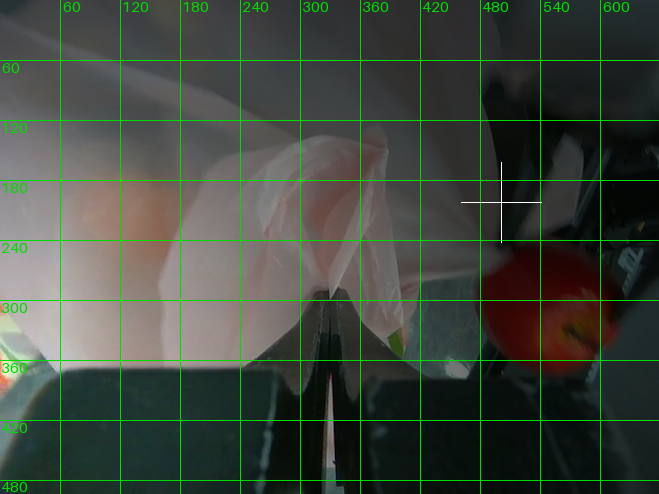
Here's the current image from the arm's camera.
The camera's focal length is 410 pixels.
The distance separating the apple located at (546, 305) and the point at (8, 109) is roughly 36.0 centimetres.
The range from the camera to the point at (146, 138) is 30.6 centimetres.
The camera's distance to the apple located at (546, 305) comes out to 20.8 centimetres.
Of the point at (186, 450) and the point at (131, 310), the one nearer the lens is the point at (186, 450).
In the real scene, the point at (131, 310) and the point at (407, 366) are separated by 27.1 centimetres, point to point.
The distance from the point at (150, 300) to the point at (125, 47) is 19.1 centimetres.
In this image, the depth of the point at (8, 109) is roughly 27.2 centimetres.
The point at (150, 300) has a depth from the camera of 29.9 centimetres.
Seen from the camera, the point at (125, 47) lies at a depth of 30.1 centimetres.
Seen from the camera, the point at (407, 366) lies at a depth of 8.0 centimetres.
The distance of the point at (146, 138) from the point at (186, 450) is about 32.2 centimetres.
